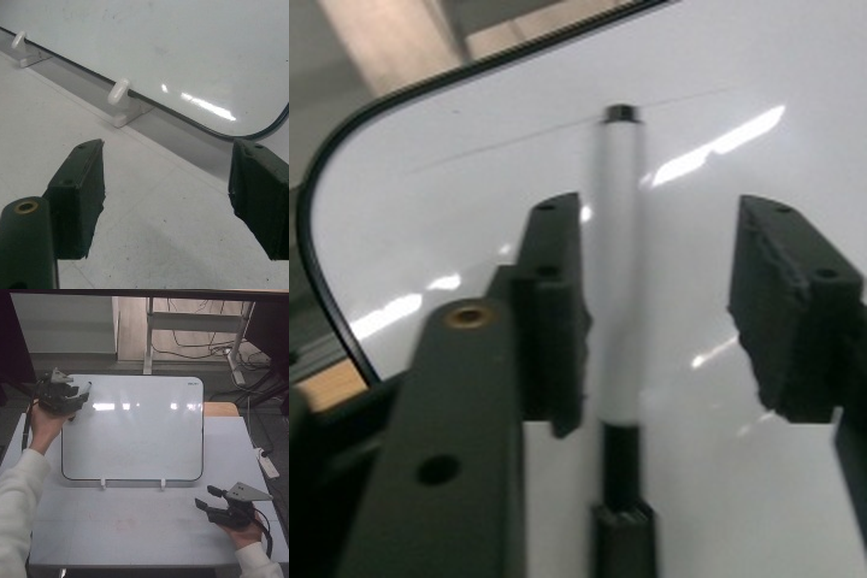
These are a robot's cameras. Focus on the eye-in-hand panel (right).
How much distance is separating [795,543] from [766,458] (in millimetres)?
24

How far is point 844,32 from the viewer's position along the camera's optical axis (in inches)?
5.91

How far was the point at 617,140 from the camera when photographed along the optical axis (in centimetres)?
13.6

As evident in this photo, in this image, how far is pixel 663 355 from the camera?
0.458 feet

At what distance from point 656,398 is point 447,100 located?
0.092 m

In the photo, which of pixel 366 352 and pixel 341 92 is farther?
pixel 341 92

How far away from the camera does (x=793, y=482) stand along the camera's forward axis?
0.141 m

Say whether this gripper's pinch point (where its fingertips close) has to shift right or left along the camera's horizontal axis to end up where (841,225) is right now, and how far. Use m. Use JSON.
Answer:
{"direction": "right", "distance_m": 0.067}

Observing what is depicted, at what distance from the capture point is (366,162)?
12.6 cm

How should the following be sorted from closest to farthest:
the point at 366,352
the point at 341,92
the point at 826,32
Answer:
the point at 366,352 → the point at 826,32 → the point at 341,92

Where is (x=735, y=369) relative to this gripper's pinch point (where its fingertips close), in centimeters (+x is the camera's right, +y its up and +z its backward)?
(2.9, -2.7, -3.3)

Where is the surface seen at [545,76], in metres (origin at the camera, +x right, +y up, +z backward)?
(-0.008, 0.053, -0.132)

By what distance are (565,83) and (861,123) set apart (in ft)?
0.306

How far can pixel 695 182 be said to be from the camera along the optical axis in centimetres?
14.4

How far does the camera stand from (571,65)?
0.133 meters

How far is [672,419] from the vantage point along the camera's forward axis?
0.140 m

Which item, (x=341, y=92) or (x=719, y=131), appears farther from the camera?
(x=341, y=92)

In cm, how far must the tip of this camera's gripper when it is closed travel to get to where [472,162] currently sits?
5.4

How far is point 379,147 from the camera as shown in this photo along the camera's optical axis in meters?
0.126

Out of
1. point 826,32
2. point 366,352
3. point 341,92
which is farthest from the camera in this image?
point 341,92

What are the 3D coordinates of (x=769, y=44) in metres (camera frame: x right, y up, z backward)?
(0.055, 0.070, -0.145)

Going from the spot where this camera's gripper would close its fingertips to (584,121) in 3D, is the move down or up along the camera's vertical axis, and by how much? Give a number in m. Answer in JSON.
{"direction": "up", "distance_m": 0.039}

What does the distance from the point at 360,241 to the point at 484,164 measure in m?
0.035

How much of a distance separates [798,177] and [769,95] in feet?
0.083

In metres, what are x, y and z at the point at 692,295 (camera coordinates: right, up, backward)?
(0.032, -0.002, -0.141)

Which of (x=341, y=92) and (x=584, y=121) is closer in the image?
(x=584, y=121)
